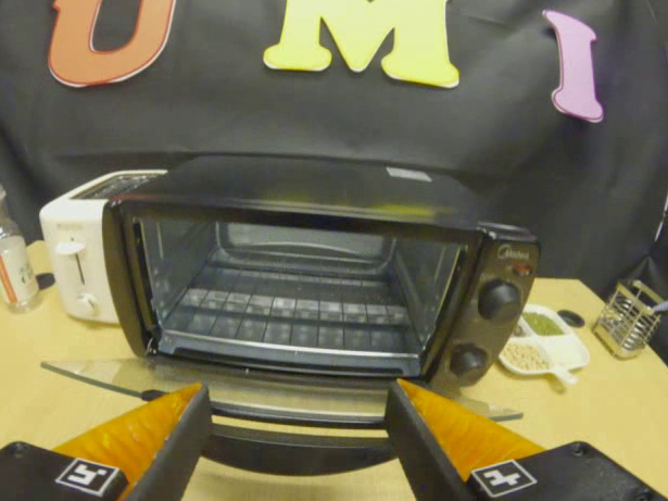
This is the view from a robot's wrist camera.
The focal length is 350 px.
Question: Camera-to-surface at (x=531, y=217) range?
Answer: Roughly 25.9 inches.

Question: Of the white toaster near (x=84, y=257) and the black toaster oven near (x=317, y=277), which is a longer way from the camera?
Answer: The black toaster oven is deeper.

Question: Estimate how far from the lens the white divided dish near (x=541, y=342) is.
Answer: Somewhere near 15.2 inches.

Question: The surface at (x=483, y=267) and the surface at (x=325, y=332): which is further from the camera?
Answer: The surface at (x=325, y=332).

Question: the surface at (x=135, y=381) vs the surface at (x=455, y=26), which is further away
Answer: The surface at (x=455, y=26) is further.

Question: camera distance: the surface at (x=486, y=274) less than the surface at (x=391, y=111)?
Answer: Yes

Question: How far apart, point to point, are the black toaster oven near (x=317, y=277) and the white divided dish near (x=541, y=342)?
Answer: 12.5 inches or so.

